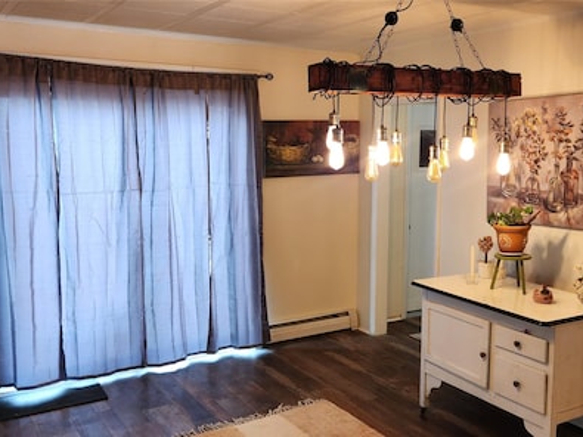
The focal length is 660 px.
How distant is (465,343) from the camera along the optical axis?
11.1 feet

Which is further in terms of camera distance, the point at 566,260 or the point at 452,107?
the point at 452,107

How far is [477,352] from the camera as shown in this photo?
330 cm

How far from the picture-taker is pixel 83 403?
3.99 meters

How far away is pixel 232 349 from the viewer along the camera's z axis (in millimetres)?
4900

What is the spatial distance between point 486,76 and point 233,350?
9.24 feet

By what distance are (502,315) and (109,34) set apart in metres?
2.91

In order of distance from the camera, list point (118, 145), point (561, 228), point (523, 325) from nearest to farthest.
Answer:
1. point (523, 325)
2. point (561, 228)
3. point (118, 145)

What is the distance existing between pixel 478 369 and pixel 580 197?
3.53 ft

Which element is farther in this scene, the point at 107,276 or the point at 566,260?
the point at 107,276

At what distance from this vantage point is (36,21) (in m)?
4.00

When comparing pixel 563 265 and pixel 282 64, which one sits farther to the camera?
pixel 282 64

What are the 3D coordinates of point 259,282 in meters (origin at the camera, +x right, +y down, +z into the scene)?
(-0.23, 0.47, 4.85)

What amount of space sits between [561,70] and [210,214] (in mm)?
2434

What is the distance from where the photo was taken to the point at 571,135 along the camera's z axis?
3.48 metres

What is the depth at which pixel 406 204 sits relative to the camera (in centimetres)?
560

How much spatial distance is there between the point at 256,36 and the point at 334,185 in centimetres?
134

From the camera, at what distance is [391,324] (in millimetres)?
5584

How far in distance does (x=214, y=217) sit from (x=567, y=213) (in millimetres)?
2321

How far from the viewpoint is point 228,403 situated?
13.0 ft

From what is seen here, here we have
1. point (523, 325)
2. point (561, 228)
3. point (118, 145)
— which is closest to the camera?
point (523, 325)

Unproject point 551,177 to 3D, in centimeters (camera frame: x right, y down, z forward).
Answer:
(145, -23, 361)

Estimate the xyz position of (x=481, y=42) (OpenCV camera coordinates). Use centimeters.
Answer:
(118, -110, 406)
